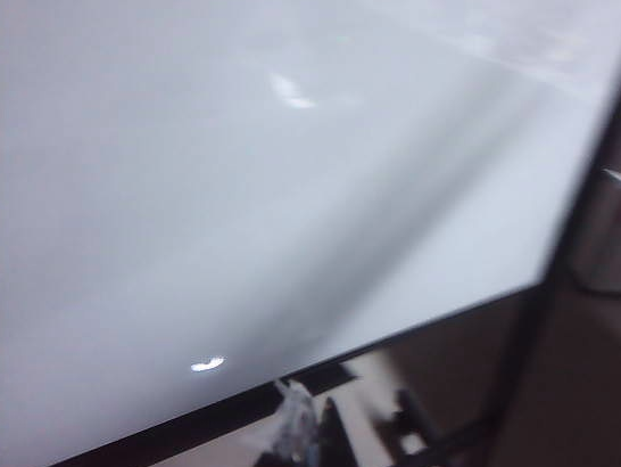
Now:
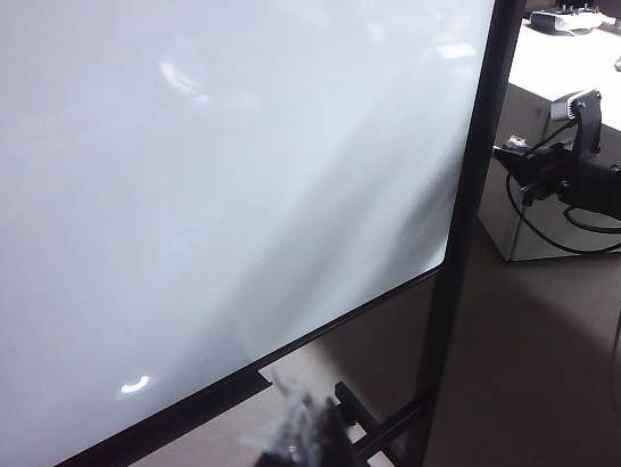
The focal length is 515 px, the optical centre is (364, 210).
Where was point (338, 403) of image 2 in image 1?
[398, 411]
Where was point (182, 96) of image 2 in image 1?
[322, 89]
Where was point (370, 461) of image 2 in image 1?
out of view
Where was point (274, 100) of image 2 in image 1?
[403, 101]
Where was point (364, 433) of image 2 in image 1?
[421, 445]
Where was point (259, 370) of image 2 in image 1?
[344, 364]
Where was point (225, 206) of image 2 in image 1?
[341, 200]
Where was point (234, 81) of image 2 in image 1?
[370, 79]
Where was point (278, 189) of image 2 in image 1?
[391, 189]
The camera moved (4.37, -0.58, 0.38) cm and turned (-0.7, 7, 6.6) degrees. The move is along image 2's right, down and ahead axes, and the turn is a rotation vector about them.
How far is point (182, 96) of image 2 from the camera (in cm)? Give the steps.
Same point in image 1: (322, 89)
Lens distortion: small
With the camera's turn undone = (322, 89) rotated by (0.7, -7, -6.6) degrees = (243, 89)
Shift in x = 243 - 182 = 61 px
Pixels from centre = 243 - 364 = -121 px
Depth = (focal length × move right - pixels from centre × move ahead) / shift = (515 × 4.37 - (-121) × 0.38) / 61 = (2250.55 - (-45.98)) / 61 = 2296.53 / 61 = 37.6 cm
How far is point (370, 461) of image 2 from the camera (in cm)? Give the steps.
Same point in image 1: out of view, so can't triangulate
Estimated depth ≈ 119.4 cm
